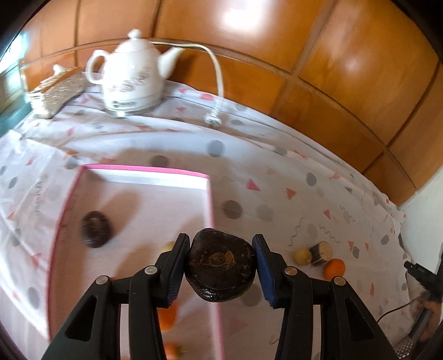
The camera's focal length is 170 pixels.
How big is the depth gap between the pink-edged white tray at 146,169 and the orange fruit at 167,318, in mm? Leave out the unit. 91
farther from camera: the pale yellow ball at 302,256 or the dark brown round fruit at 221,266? pale yellow ball
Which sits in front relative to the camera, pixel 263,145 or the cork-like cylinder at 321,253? cork-like cylinder at 321,253
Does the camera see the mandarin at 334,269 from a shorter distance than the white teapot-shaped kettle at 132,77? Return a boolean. true
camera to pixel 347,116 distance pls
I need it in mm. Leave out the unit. 323
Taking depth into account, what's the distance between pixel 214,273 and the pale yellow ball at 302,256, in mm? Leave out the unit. 175
